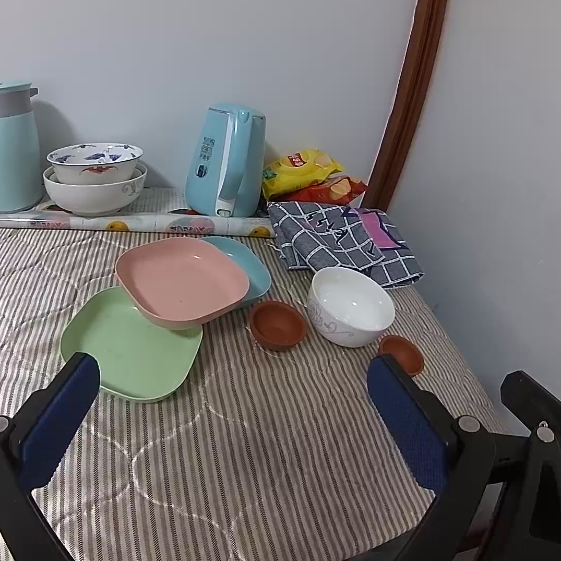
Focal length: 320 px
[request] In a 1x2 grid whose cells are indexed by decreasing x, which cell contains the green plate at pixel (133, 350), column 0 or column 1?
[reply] Column 1.
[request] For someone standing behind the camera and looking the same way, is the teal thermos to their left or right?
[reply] Left.
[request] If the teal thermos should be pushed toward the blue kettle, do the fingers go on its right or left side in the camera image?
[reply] Left.
